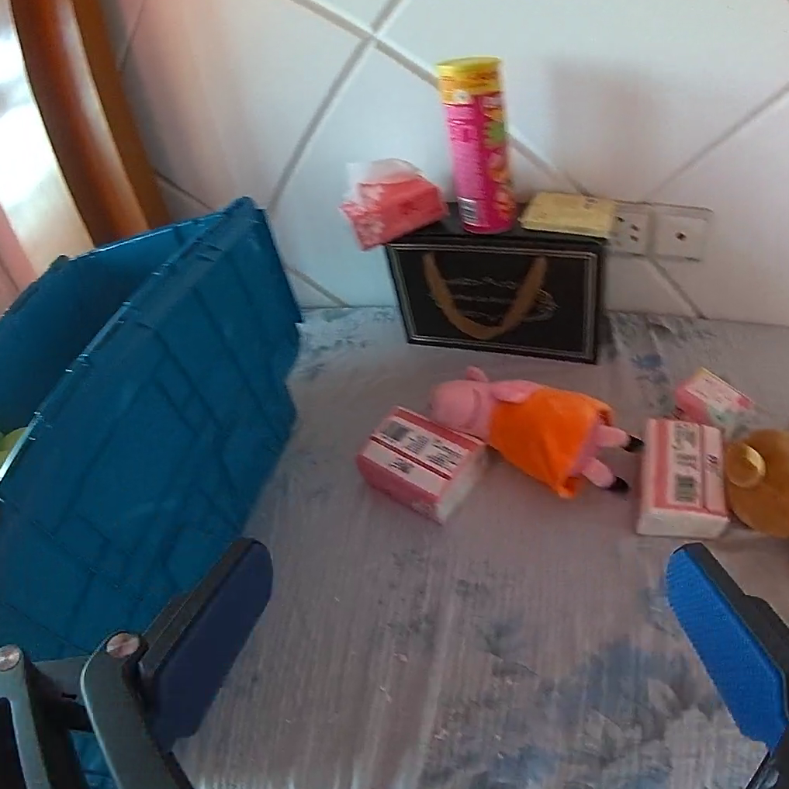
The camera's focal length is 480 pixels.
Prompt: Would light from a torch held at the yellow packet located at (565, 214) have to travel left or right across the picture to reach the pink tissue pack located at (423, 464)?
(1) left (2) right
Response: (1)

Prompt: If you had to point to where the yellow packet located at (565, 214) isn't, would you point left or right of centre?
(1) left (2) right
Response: (1)

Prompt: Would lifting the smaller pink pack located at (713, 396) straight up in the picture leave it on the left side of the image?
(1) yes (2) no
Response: (2)

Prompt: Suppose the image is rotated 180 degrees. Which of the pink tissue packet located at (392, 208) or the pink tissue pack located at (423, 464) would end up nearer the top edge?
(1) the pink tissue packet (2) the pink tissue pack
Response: (2)

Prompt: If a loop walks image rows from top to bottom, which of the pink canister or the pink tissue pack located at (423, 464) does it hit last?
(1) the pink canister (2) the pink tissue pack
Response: (2)

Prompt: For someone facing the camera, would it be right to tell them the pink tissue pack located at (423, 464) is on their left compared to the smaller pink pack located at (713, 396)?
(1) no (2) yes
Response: (1)

